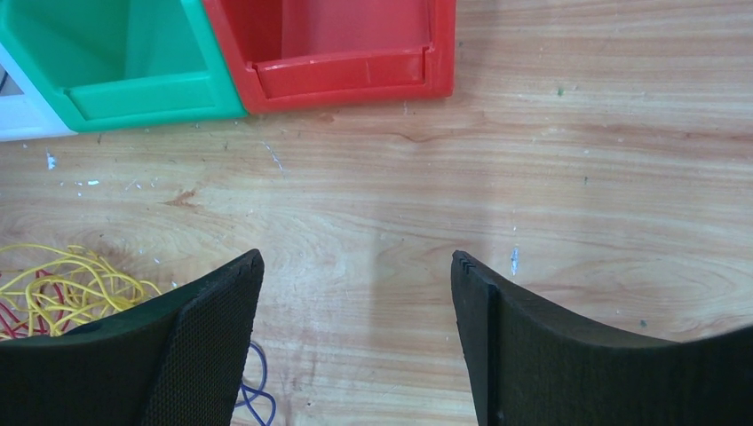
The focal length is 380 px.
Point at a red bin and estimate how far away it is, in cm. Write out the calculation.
Position in the image: (286, 71)
Edges: (225, 56), (453, 56)
Apparent size = 453 - 225 = 228 px
True size ≈ 11.9 cm
Distance from the camera = focal length · true size / apparent size = 380 · 11.9 / 228 = 19.8 cm
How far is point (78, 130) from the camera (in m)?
0.241
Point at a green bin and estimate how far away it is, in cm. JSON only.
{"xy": [118, 58], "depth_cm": 27.0}
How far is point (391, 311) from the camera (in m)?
0.224
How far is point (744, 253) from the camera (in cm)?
19.7
